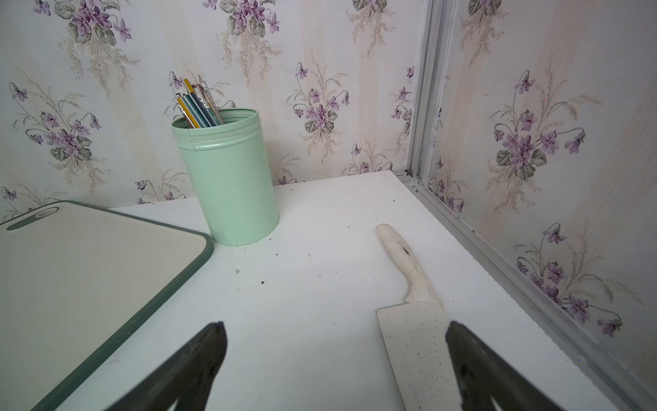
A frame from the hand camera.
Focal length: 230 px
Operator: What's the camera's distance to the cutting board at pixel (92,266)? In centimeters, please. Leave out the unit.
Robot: 30.3
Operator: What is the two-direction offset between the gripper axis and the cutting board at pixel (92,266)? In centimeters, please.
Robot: left: 31.3 and down: 11.5
